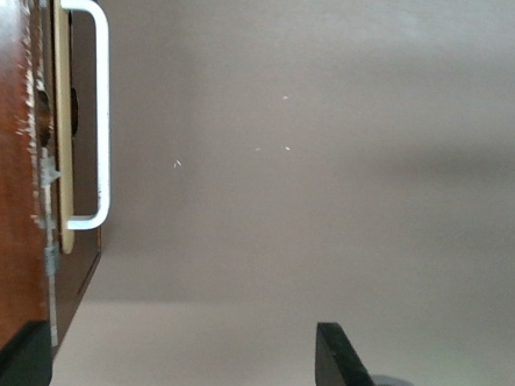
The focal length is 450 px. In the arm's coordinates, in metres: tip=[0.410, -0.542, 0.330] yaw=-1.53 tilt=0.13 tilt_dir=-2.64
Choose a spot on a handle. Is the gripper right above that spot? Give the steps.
Handle: pixel (62, 4)
Where the gripper would land: (185, 172)
Error right in the image: about -0.079 m
Error up in the image: about 0.150 m
Image right, in the arm's axes = (cos(yaw), sin(yaw)) = (cos(-1.53), sin(-1.53)) = (0.041, -0.999)
Image up, in the arm's axes = (-sin(yaw), cos(yaw)) = (0.999, 0.041)
Move = error right * image right + error up * image up = -0.079 * (0.041, -0.999) + 0.150 * (0.999, 0.041) = (0.147, 0.085) m
New position = tip + move = (0.410, -0.542) + (0.147, 0.085) = (0.557, -0.457) m
Distance to move = sqrt(0.147^2 + 0.085^2) = 0.170 m
Lined up (within 0.02 m)? 0.170 >= 0.02, so no
